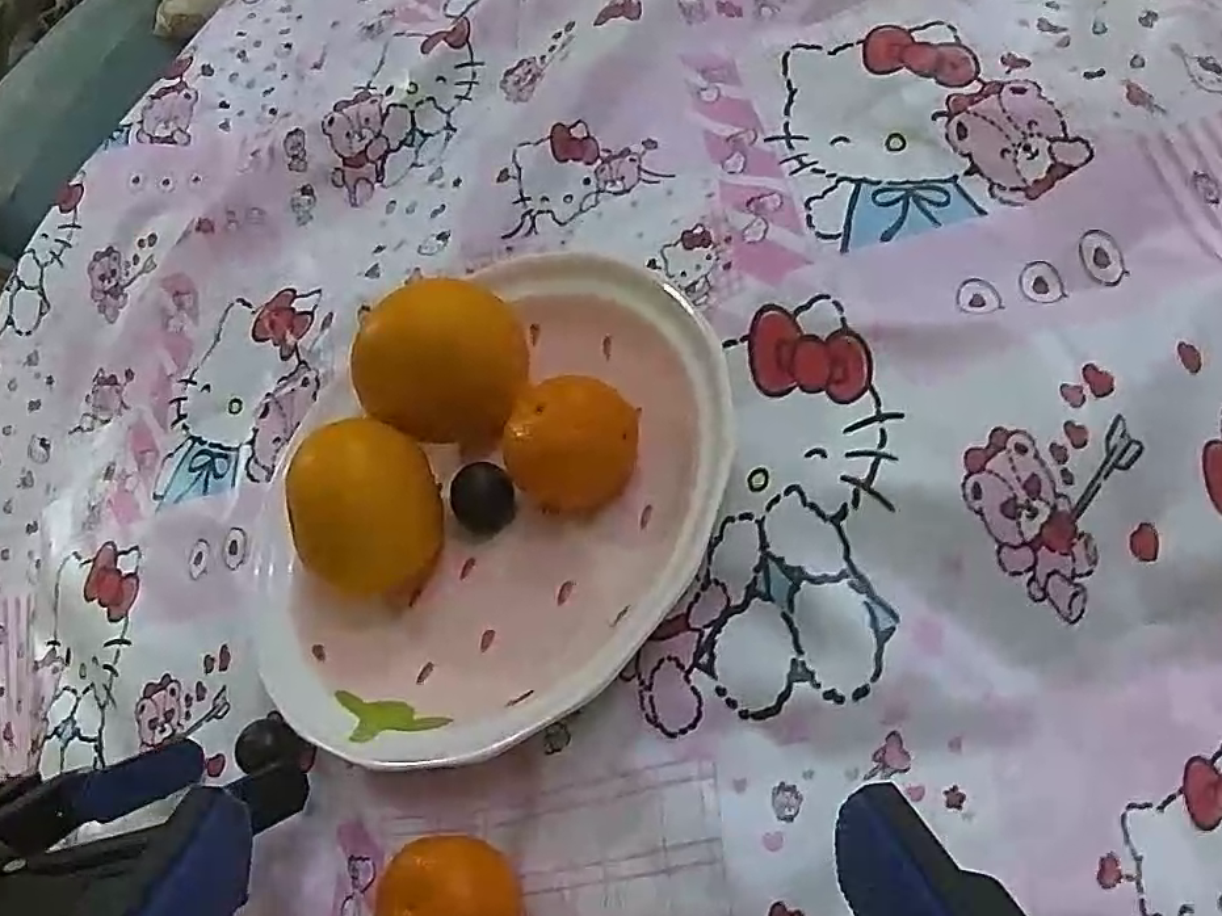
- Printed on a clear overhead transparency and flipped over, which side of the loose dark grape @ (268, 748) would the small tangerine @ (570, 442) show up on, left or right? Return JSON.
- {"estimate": "left"}
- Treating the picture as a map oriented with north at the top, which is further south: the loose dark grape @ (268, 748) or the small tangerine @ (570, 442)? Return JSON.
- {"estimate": "the loose dark grape"}
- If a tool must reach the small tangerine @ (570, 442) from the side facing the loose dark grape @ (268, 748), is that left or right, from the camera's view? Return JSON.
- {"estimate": "left"}
